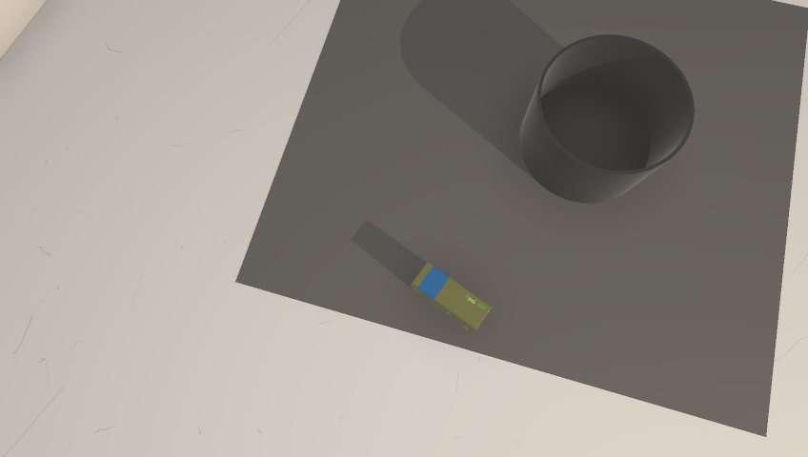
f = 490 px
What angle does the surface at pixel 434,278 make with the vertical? 90°.
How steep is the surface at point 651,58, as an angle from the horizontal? 90°.
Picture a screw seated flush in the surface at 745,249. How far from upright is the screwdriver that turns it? 0°.
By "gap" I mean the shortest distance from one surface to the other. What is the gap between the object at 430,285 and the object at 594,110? 11.1 cm.
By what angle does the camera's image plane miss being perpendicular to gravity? 15°.
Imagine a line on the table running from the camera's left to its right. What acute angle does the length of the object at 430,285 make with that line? 36°.
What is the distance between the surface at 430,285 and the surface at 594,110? 20.8 cm.
